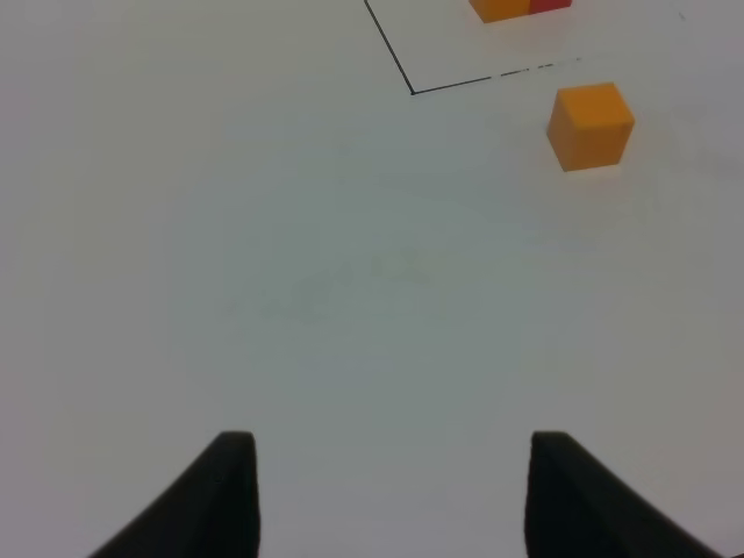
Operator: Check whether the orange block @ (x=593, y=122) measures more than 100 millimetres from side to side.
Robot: no
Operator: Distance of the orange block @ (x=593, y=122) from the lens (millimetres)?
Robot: 437
